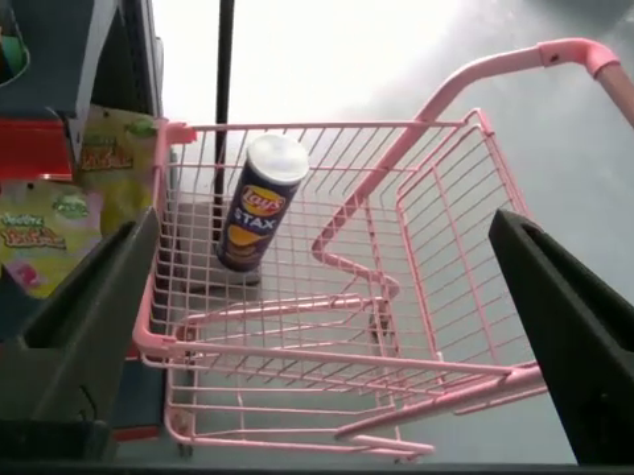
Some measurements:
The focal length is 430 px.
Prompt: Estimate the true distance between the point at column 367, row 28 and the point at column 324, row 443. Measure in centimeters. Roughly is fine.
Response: Around 208 cm.

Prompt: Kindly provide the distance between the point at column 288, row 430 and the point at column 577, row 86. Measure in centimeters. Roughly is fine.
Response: Around 234 cm.

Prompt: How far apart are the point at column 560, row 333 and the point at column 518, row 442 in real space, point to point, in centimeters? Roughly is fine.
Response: Around 132 cm.

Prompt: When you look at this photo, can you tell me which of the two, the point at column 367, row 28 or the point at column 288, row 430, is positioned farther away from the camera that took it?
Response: The point at column 367, row 28.

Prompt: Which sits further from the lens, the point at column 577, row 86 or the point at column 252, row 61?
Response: The point at column 577, row 86.

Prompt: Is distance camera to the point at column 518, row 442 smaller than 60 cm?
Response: No.

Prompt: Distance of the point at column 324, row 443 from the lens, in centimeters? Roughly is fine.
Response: Around 104 cm.

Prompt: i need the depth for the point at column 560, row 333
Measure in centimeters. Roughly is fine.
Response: Around 10 cm.

